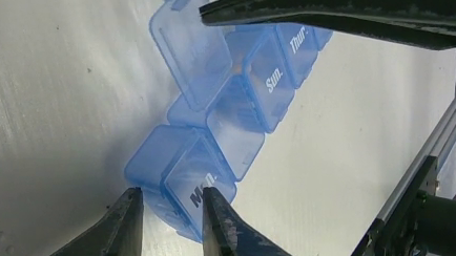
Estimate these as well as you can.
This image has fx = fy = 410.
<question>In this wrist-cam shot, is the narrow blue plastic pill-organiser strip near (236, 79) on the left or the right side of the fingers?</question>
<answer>right</answer>
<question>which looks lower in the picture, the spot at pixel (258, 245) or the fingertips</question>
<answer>the spot at pixel (258, 245)</answer>
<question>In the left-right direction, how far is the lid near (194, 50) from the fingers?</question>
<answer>right by 0.4 inches</answer>
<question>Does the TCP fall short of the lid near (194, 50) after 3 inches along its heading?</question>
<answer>no</answer>
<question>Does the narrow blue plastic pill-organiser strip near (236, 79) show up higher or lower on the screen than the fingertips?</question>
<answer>higher</answer>
